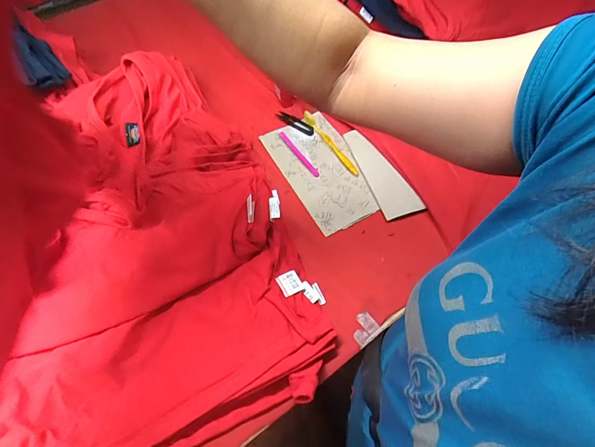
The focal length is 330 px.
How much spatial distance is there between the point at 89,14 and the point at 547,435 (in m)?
1.073

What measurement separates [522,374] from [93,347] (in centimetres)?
48.0

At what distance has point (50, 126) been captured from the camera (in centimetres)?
38.8

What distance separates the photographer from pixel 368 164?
2.916 feet

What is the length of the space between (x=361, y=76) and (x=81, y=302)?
1.512 ft

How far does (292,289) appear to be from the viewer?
1.572ft

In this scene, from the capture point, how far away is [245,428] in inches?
16.28

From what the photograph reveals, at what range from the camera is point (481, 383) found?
0.203 m

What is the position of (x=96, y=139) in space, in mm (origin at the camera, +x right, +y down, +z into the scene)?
(-296, -123, 491)

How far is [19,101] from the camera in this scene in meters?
0.326

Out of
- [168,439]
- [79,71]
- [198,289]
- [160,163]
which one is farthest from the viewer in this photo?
[79,71]

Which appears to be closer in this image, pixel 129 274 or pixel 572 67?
pixel 572 67

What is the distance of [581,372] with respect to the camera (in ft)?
0.508

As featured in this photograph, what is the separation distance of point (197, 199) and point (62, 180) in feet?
0.553

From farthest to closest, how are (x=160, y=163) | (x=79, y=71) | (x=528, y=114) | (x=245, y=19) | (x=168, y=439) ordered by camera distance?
(x=79, y=71)
(x=160, y=163)
(x=168, y=439)
(x=245, y=19)
(x=528, y=114)

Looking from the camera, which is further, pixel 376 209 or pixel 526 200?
pixel 376 209

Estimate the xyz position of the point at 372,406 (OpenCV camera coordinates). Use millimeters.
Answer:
(78, 190, 346)

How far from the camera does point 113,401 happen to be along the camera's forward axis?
0.419 metres

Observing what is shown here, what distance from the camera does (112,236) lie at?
1.603 feet

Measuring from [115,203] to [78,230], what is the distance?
7.3 centimetres

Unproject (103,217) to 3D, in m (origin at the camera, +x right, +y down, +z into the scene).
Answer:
(-0.286, -0.009, 0.493)

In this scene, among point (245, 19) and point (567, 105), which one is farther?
point (245, 19)

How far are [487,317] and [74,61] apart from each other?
0.814m
